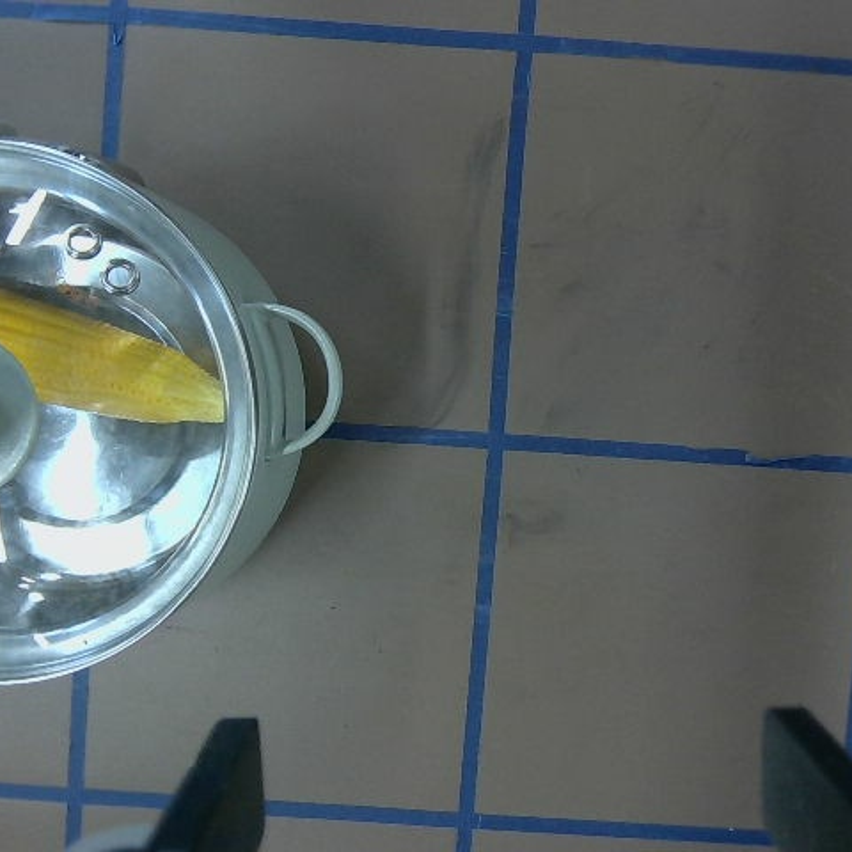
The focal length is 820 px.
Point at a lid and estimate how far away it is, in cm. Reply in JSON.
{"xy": [63, 425], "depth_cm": 42.7}
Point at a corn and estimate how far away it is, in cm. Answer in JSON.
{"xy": [87, 364], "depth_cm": 40.2}
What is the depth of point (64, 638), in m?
0.377
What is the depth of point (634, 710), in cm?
51.2
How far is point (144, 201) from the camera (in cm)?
35.9
